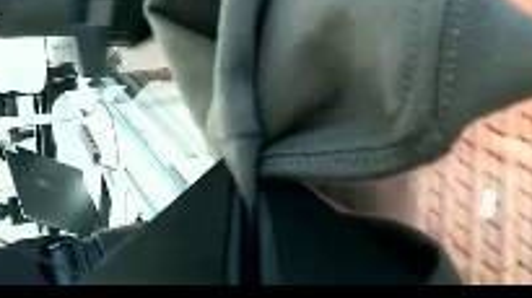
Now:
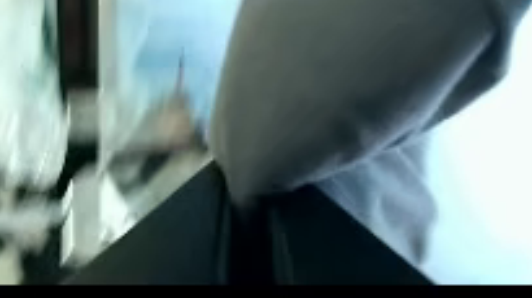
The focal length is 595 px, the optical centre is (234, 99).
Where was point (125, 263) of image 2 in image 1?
on the gripper
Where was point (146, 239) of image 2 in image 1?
on the gripper
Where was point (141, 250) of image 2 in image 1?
on the gripper
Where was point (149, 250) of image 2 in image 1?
on the gripper
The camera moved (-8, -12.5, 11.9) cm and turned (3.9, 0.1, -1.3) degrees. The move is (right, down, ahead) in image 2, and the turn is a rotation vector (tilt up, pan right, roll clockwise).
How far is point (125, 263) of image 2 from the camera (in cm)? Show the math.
In image 1: it moves with the camera, so can't triangulate
Depth ~ 13.2 cm
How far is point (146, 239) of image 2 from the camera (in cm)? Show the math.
In image 1: it moves with the camera, so can't triangulate
Depth ~ 14.3 cm
